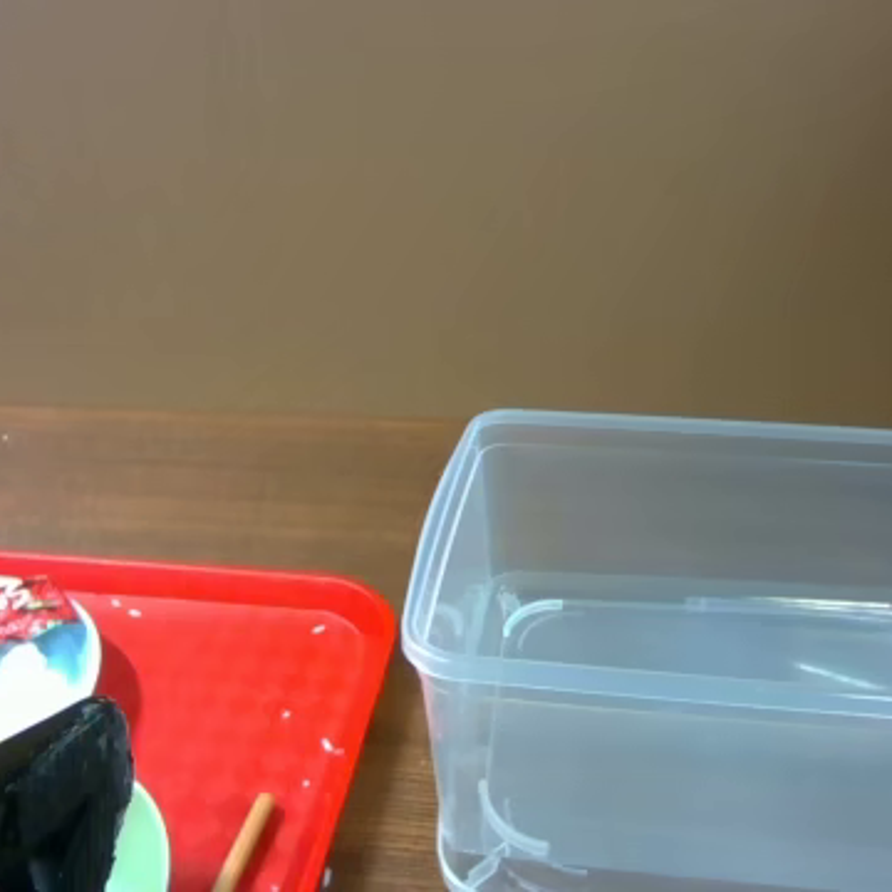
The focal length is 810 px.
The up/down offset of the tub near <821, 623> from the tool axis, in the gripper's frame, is 18.3 cm down.
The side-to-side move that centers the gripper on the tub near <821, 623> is 15.5 cm to the right.
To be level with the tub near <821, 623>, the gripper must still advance 26.5 cm.
